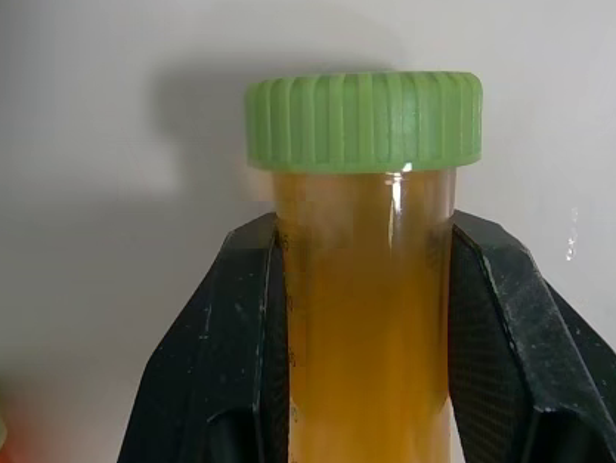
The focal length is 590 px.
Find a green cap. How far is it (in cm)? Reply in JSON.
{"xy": [375, 122], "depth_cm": 7.6}
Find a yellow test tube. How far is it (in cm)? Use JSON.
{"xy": [362, 151], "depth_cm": 7.6}
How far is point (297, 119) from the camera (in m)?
0.079
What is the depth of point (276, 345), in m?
0.075
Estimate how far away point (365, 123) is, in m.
0.076
